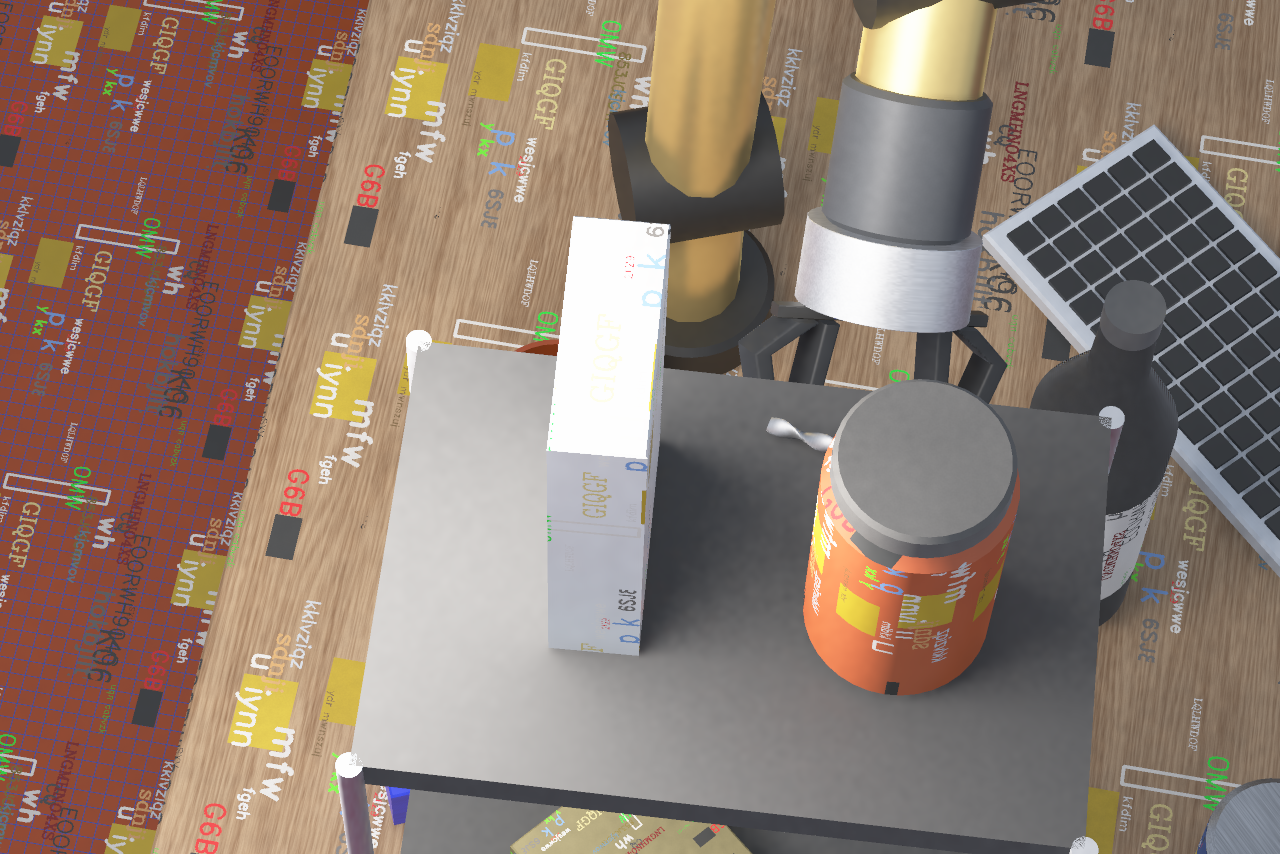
Estimate the true distance between the jar at 910,536 and the box at 605,433. -> 0.4 ft
Estimate the true distance between the spot at 1128,29 and the spot at 1175,379. -> 0.8 ft
Estimate the true distance between the spot at 1131,527 and the spot at 983,55. -> 1.2 ft
Estimate the true distance between the spot at 743,253 and the spot at 697,748. -> 2.4 ft
From where this photo was taken, how far away is the box at 605,433? -> 4.2 ft
Taking 2 ft as the threshold, is the jar at 910,536 beyond it from the camera? -> yes
